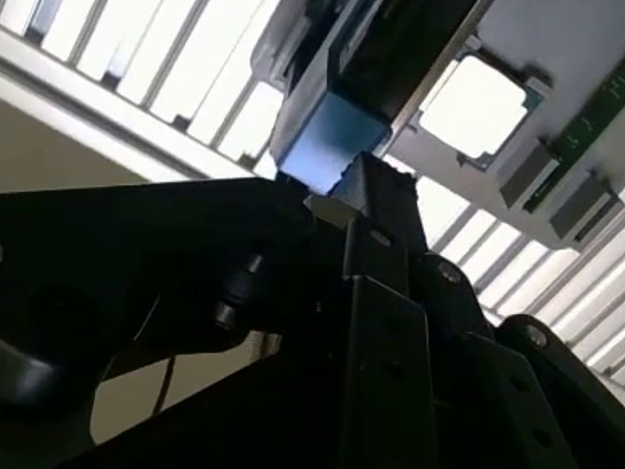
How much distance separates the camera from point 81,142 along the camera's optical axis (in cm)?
34.9

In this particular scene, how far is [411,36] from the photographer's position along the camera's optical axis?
154 millimetres

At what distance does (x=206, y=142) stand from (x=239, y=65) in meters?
0.047

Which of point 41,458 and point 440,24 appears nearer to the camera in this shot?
point 41,458

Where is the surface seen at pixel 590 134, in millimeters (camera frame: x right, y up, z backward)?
(132, 47, -295)

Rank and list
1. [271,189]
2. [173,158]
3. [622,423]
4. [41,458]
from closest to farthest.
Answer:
[41,458], [622,423], [271,189], [173,158]

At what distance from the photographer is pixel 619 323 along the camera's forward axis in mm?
391

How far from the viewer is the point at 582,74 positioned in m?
0.299

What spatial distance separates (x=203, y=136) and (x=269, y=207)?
23.3 centimetres

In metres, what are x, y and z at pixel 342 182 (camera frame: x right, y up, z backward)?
(0.008, 0.013, -0.167)

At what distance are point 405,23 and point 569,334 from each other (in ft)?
1.000

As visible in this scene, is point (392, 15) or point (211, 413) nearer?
point (211, 413)

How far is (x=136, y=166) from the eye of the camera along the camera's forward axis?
35.1 cm

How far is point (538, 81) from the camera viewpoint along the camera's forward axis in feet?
0.966

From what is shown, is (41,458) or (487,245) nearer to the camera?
(41,458)

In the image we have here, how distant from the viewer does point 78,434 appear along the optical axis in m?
0.074

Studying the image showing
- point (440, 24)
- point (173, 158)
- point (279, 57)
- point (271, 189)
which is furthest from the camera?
point (173, 158)

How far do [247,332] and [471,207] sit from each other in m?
0.262

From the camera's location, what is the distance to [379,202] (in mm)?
140

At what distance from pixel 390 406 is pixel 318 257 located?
0.129 ft

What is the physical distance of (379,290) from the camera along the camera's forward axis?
101 millimetres

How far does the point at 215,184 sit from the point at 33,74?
26.2 centimetres

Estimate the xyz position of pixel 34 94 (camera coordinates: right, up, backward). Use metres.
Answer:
(-0.142, 0.072, -0.332)
